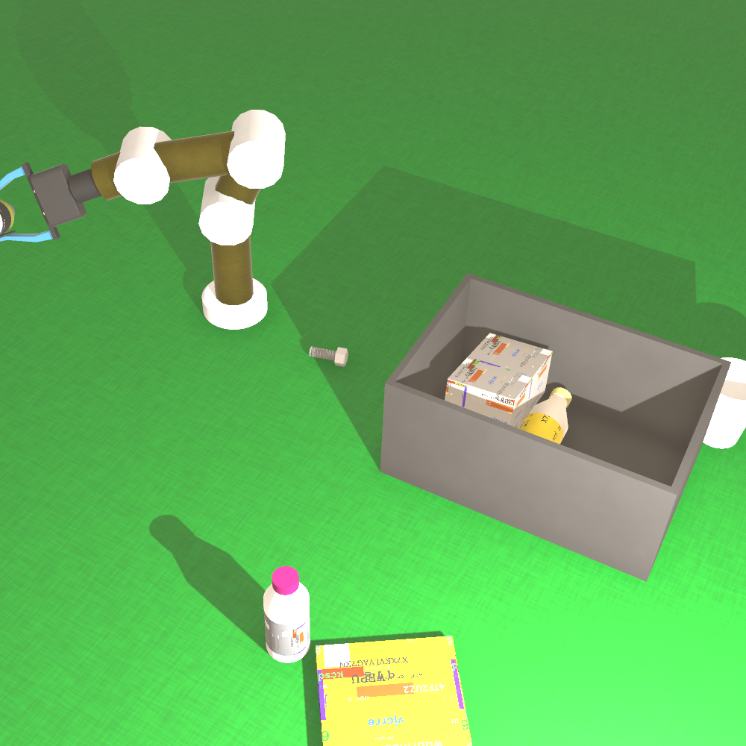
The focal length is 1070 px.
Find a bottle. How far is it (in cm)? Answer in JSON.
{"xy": [286, 616], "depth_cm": 119.7}
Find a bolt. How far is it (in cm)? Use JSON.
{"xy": [331, 355], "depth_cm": 162.6}
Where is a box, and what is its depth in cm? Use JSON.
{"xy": [500, 379], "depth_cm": 143.0}
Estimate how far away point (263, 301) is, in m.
1.688
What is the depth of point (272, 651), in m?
1.255
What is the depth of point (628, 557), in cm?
134.9
